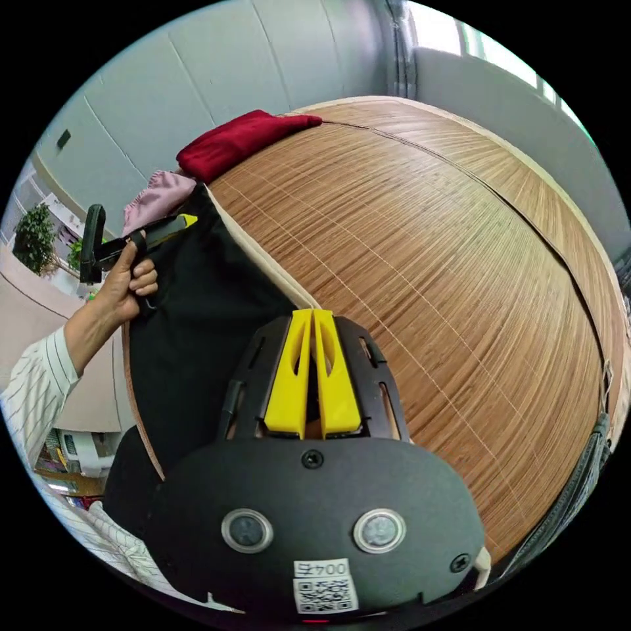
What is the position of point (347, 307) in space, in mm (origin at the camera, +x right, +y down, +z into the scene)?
(29, -13, 187)

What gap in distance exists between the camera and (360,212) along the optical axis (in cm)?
22.7

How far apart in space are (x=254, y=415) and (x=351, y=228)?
0.757 ft

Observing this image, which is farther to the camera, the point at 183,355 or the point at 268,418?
the point at 183,355

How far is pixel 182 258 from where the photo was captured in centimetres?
26.2

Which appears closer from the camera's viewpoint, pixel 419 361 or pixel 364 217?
pixel 419 361

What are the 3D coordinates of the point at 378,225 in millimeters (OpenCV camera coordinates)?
(79, -124, 216)

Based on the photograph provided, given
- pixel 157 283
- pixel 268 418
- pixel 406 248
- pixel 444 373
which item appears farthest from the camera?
pixel 157 283

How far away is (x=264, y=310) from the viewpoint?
20.0cm

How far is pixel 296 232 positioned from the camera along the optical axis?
23.1 cm

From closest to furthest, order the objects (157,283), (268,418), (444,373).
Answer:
(268,418) < (444,373) < (157,283)

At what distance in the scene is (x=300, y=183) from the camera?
0.888 ft

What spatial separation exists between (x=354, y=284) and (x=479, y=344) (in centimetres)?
16.0

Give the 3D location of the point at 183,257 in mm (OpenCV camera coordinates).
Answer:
(-239, -109, 262)

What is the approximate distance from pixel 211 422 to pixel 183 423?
0.156 feet

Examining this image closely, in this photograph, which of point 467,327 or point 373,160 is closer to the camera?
point 467,327

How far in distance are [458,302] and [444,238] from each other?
96mm

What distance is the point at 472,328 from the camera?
0.163 meters

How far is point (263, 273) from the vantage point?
20.9 cm

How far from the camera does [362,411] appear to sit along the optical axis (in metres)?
0.063

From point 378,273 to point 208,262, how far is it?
0.244m

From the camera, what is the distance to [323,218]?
232 millimetres

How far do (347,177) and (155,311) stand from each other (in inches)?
15.88
